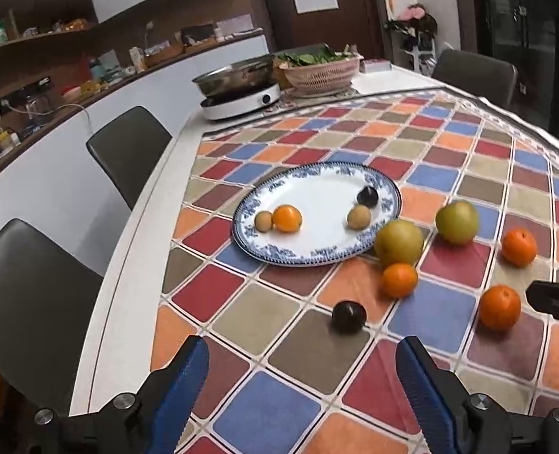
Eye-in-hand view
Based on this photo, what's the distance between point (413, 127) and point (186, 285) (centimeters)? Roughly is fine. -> Approximately 51 centimeters.
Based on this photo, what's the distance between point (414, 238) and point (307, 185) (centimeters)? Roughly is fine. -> Approximately 21 centimeters.
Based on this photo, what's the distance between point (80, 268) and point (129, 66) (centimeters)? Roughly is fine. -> Approximately 178 centimeters.
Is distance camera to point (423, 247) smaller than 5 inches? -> No.
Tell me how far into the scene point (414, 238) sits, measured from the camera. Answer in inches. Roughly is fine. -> Approximately 11 inches.
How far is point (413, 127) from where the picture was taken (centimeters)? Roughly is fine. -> Approximately 56 centimeters.
